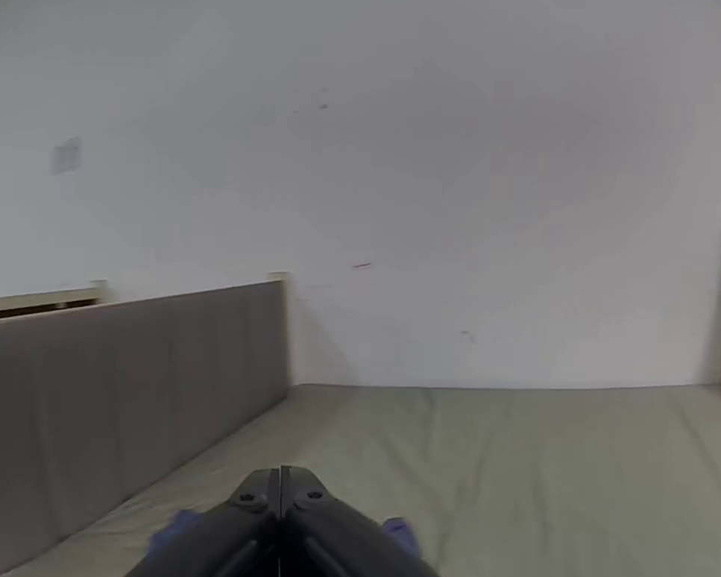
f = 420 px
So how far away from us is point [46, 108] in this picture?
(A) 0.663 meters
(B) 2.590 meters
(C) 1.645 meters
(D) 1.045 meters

C

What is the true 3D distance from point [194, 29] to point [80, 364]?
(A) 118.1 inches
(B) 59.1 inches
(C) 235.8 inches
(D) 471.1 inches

B

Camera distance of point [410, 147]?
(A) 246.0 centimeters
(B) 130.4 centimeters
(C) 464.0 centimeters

B

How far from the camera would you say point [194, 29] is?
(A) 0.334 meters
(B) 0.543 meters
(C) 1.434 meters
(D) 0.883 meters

C

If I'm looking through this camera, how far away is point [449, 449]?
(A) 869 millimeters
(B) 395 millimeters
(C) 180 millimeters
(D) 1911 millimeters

A

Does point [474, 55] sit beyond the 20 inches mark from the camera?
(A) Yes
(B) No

A

